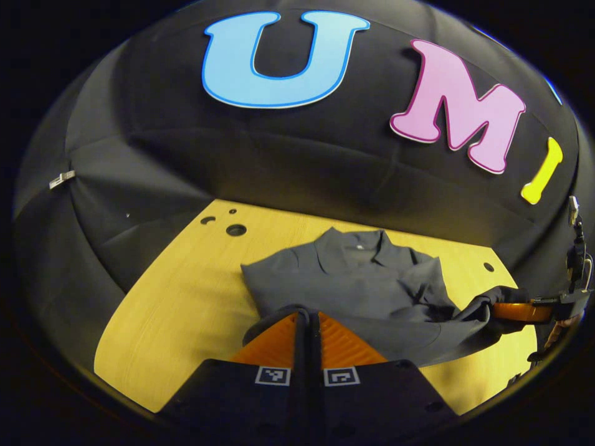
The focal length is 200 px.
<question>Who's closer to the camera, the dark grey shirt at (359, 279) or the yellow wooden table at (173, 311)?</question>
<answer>The yellow wooden table</answer>
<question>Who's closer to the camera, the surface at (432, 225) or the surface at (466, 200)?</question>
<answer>The surface at (466, 200)</answer>
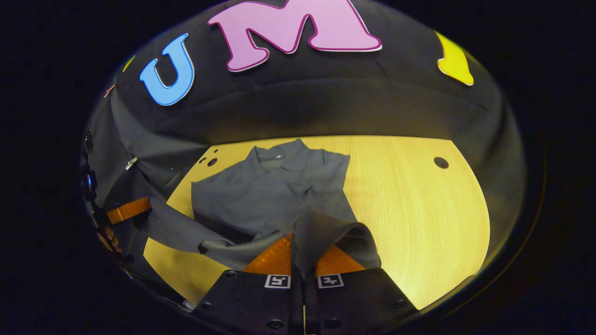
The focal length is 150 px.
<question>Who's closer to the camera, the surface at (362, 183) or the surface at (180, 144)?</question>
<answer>The surface at (362, 183)</answer>
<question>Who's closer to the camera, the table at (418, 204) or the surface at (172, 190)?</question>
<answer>The table at (418, 204)</answer>
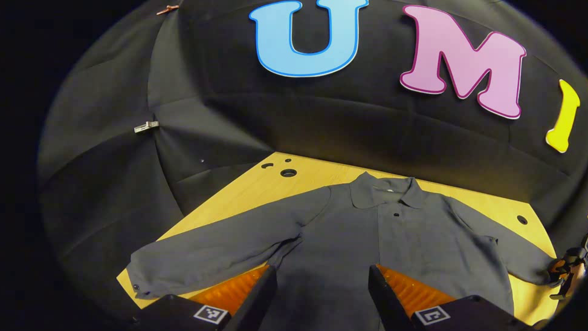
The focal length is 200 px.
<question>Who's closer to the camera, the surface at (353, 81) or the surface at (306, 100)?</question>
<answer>The surface at (353, 81)</answer>
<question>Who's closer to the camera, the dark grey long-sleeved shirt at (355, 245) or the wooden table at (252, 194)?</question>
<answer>The dark grey long-sleeved shirt</answer>
